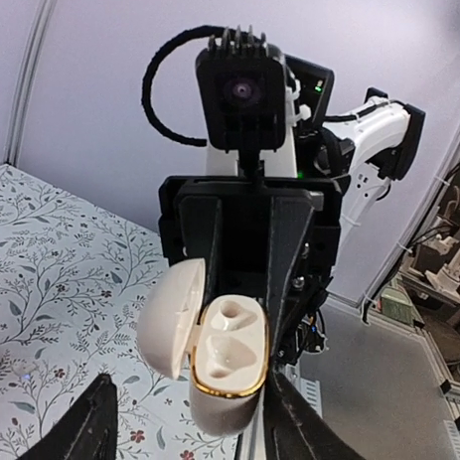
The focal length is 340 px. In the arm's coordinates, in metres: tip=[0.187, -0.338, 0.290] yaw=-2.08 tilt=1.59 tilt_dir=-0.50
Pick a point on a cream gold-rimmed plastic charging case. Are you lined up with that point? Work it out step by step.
Cream gold-rimmed plastic charging case: at (227, 346)
Spot straight below the gripper: (190, 388)
Error right in the image ≈ 0.007 m
Error up in the image ≈ 0.010 m
Image right, in the arm's axes = (cos(yaw), sin(yaw)) = (cos(-2.08), sin(-2.08)) = (-0.487, -0.873)
Image up, in the arm's axes = (-sin(yaw), cos(yaw)) = (0.873, -0.487)
Move = error right × image right + error up × image up = 0.007 × (-0.487, -0.873) + 0.010 × (0.873, -0.487) = (0.005, -0.011) m
Goal = tip + move = (0.187, -0.338) + (0.005, -0.011) = (0.192, -0.349) m
Distance to move = √(0.005² + (-0.011)²) = 0.012 m
Lined up (within 0.02 m)? 0.012 < 0.02, so yes
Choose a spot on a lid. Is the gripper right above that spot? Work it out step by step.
Lid: at (171, 308)
Spot straight below the gripper: (190, 388)
Error right in the image ≈ -0.013 m
Error up in the image ≈ 0.011 m
Image right, in the arm's axes = (cos(yaw), sin(yaw)) = (cos(-2.08), sin(-2.08)) = (-0.487, -0.873)
Image up, in the arm's axes = (-sin(yaw), cos(yaw)) = (0.873, -0.487)
Move = error right × image right + error up × image up = -0.013 × (-0.487, -0.873) + 0.011 × (0.873, -0.487) = (0.016, 0.006) m
Goal = tip + move = (0.187, -0.338) + (0.016, 0.006) = (0.203, -0.332) m
Distance to move = √(0.016² + 0.006²) = 0.017 m
Lined up (within 0.02 m)? 0.017 < 0.02, so yes
